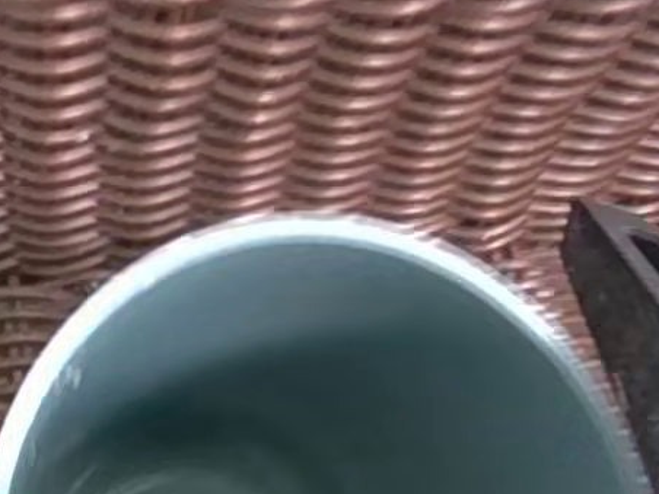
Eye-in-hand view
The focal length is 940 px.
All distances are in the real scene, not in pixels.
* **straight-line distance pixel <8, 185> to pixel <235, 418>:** 6.8 cm
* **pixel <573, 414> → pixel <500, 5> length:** 8.9 cm
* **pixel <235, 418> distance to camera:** 17.7 cm
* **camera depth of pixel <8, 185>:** 18.9 cm
